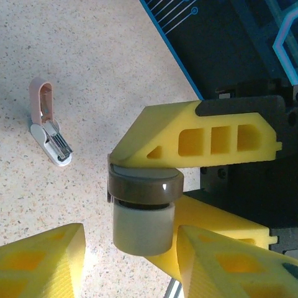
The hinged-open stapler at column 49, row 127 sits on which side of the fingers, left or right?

left

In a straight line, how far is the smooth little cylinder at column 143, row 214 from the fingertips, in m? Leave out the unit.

0.016

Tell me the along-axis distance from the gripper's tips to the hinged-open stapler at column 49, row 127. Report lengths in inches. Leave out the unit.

8.3

